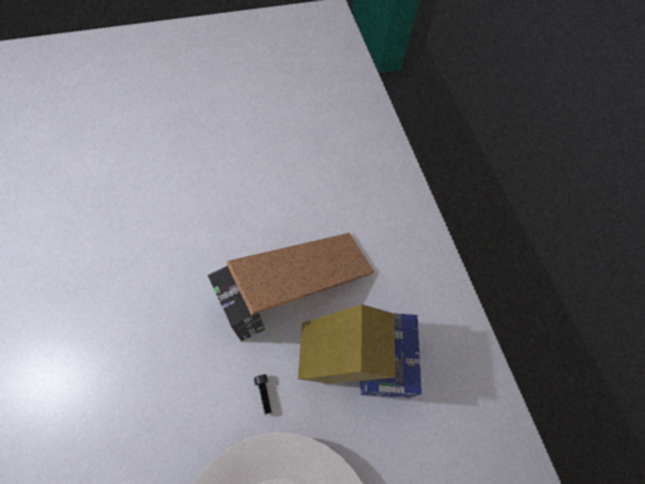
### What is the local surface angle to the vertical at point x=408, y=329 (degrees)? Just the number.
90

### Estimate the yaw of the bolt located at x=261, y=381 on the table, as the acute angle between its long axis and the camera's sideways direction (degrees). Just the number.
73

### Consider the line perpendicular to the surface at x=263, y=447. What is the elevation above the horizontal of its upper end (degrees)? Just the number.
60

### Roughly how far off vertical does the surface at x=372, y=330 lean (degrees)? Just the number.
56

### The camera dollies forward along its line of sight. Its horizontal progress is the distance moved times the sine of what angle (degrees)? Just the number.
26

